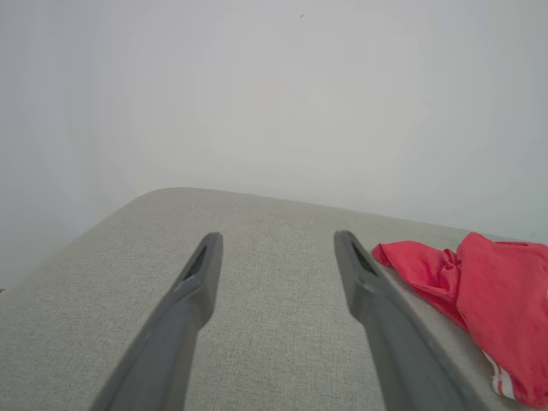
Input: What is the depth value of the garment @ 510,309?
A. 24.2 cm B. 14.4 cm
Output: A
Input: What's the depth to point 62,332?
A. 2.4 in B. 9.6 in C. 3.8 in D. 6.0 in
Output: B
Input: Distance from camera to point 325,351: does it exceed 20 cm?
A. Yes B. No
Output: A
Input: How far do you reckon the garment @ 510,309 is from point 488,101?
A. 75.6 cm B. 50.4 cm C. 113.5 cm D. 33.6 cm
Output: B
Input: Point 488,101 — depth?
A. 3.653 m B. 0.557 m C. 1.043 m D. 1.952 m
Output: B
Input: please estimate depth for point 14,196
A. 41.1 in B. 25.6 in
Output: B
